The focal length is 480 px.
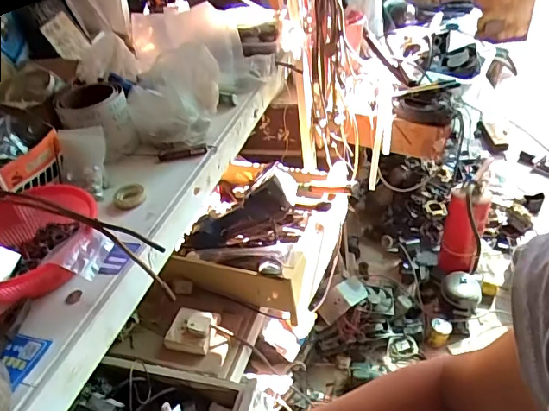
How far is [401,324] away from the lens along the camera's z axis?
1.580 m

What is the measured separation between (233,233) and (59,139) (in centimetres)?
52.8

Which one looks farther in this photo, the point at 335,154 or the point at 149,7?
the point at 335,154

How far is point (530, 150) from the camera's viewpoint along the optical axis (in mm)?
2357

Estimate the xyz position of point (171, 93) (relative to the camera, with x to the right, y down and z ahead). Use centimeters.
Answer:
(-15.2, -16.5, 71.4)

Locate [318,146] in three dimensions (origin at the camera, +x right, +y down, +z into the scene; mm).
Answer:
(124, -165, 1352)

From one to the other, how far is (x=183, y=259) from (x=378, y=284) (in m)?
0.920

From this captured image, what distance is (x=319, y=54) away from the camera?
1.119 m

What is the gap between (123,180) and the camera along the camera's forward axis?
73.5 centimetres

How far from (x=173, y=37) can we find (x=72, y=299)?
56.4 cm

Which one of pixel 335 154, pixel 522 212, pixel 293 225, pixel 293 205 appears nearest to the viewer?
pixel 293 205

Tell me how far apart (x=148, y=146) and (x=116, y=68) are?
0.248 meters

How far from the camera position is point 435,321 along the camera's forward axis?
155.4 centimetres

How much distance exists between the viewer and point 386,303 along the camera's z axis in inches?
60.23

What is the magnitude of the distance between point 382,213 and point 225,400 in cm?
135.8

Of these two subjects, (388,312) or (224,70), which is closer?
(224,70)

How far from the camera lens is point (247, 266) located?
99.0 cm

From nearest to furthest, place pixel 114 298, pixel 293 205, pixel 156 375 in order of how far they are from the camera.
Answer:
pixel 114 298
pixel 156 375
pixel 293 205

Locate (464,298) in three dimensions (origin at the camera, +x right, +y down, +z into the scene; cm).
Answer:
(61.9, 30.2, 157.5)

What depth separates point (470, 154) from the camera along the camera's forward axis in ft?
7.594

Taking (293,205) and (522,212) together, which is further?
(522,212)

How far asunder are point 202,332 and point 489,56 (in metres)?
1.286

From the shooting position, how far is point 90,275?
53.2cm
